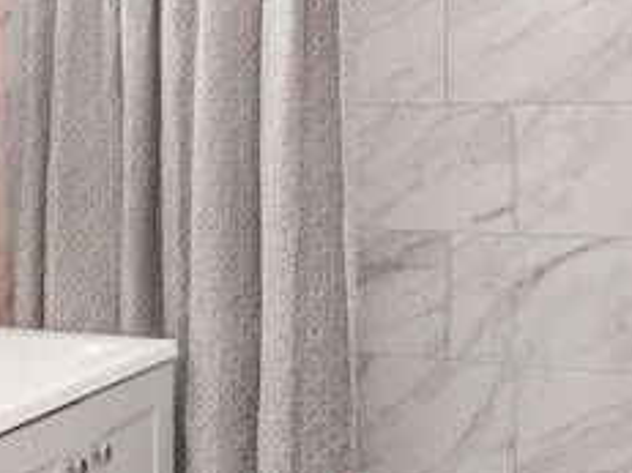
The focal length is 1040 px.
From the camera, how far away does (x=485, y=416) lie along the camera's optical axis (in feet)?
9.17

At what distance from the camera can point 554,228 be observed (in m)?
2.70

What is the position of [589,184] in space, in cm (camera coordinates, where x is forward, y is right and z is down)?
(267, 69, -14)

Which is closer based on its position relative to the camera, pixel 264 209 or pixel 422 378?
pixel 264 209

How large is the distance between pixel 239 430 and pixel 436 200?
969mm

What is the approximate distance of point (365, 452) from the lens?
2.91 metres

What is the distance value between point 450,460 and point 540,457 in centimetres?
23

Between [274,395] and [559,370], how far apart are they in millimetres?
1007

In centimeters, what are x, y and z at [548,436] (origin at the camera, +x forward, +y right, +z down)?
(275, 59, 50)

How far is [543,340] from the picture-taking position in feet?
8.98

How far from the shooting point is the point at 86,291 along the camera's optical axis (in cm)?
216

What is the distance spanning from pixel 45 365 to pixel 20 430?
1.01 ft

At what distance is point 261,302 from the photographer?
2.05m

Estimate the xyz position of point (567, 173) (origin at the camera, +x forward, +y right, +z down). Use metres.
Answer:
(2.69, 0.63, -0.16)

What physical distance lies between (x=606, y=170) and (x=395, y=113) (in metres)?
0.56

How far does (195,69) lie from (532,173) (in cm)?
106

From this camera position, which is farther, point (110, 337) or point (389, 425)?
point (389, 425)

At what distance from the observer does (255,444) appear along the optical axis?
2.10m

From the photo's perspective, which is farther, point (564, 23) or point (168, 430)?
point (564, 23)

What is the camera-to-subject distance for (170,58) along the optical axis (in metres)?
2.06

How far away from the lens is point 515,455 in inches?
109
